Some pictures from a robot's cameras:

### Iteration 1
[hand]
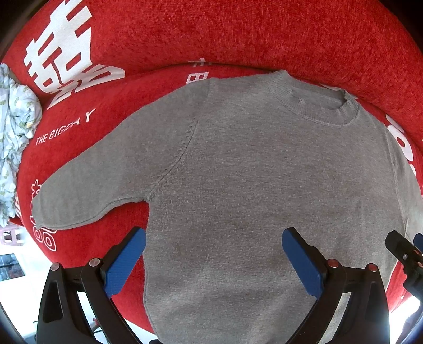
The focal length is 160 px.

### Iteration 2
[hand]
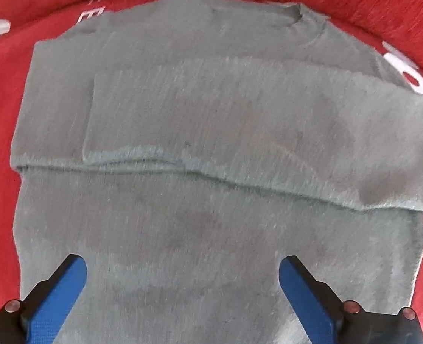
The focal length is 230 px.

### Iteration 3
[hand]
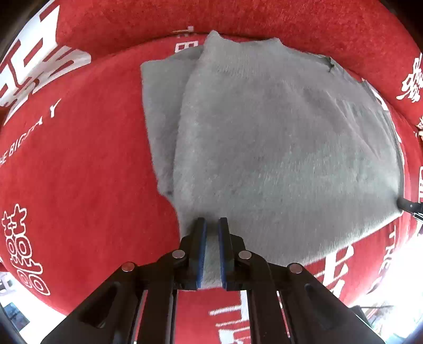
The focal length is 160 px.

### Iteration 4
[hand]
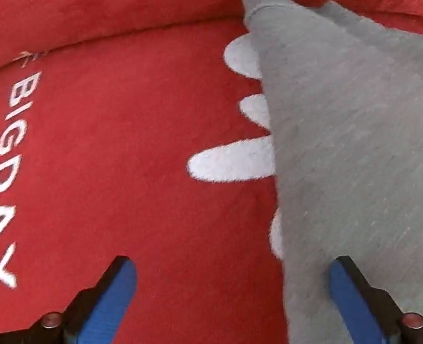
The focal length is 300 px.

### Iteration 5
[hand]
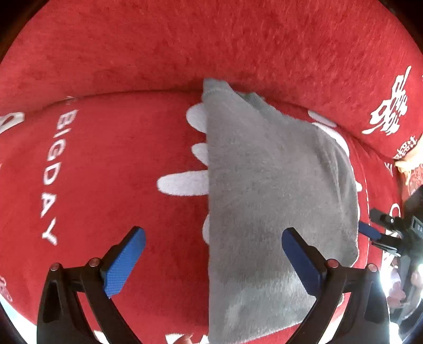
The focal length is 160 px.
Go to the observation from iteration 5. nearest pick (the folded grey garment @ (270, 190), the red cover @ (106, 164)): The folded grey garment.
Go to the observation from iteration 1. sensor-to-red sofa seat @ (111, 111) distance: 9.4 inches.
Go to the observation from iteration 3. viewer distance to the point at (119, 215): 5.5 inches.
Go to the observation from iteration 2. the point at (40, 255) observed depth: 6.0 inches.
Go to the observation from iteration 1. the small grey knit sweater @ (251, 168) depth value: 7.3 inches.
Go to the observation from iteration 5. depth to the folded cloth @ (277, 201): 5.5 inches.
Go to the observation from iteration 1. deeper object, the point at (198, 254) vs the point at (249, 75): The point at (249, 75).
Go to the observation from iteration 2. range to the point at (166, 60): 7.4 inches.
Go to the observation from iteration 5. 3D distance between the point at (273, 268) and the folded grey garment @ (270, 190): 2.8 inches.
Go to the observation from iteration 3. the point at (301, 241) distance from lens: 5.0 inches.
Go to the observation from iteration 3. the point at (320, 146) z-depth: 5.3 inches.
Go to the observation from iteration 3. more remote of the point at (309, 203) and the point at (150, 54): The point at (150, 54).
